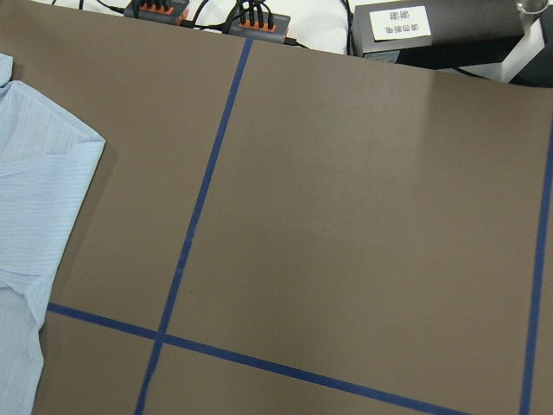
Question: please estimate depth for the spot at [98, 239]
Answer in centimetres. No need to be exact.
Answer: 49 centimetres

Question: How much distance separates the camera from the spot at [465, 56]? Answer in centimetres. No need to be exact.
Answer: 60 centimetres

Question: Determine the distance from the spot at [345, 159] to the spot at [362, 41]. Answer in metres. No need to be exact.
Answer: 0.20 metres

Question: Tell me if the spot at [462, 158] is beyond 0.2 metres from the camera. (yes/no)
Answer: yes

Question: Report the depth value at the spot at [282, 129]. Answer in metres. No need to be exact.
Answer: 0.51 metres

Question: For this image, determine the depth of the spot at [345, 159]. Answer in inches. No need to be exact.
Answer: 20 inches

